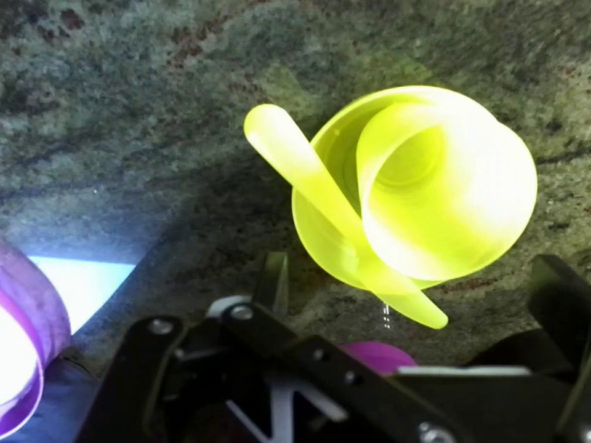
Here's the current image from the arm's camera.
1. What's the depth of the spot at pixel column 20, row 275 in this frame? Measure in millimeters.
Estimated at 313 millimeters.
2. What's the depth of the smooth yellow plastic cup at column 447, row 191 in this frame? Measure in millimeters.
Estimated at 268 millimeters.
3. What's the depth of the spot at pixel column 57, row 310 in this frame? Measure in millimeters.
Estimated at 327 millimeters.
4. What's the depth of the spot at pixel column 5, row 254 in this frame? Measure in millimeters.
Estimated at 305 millimeters.
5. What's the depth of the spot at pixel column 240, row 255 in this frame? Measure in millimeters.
Estimated at 307 millimeters.
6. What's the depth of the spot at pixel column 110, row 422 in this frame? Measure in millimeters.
Estimated at 82 millimeters.
